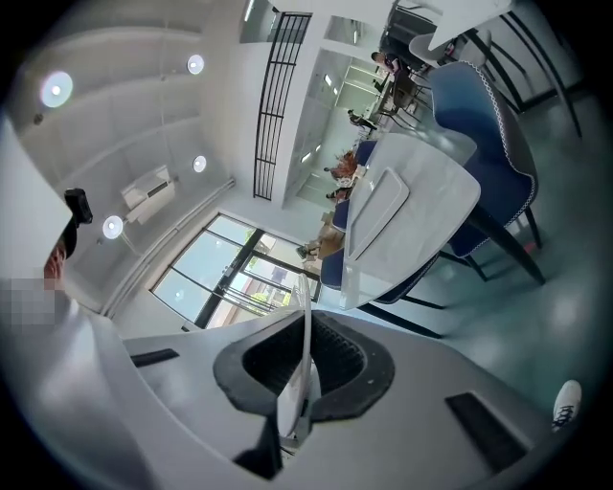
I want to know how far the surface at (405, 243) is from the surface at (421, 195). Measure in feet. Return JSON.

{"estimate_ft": 0.5}

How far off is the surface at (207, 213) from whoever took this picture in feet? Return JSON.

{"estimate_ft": 14.9}

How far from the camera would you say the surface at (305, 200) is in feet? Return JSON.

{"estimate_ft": 20.6}

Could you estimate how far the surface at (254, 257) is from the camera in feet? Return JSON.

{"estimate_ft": 14.3}

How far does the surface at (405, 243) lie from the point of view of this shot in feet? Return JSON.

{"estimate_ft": 1.1}

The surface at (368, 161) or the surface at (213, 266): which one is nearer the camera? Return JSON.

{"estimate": "surface at (368, 161)"}

